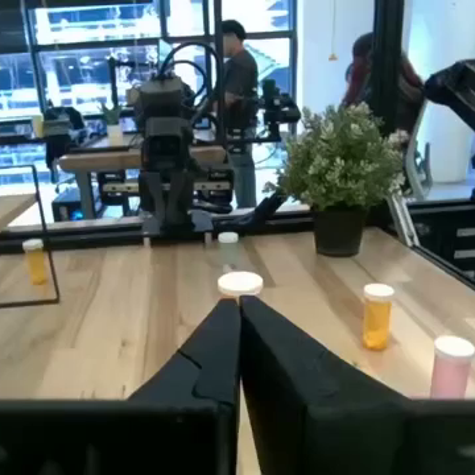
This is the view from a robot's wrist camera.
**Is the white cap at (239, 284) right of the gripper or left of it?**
right

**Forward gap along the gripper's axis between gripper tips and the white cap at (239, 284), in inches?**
Something like 11.4 inches.

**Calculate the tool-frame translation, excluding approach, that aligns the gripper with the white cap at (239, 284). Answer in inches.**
It's 1.3 inches to the right and 5.1 inches down in the gripper's frame.

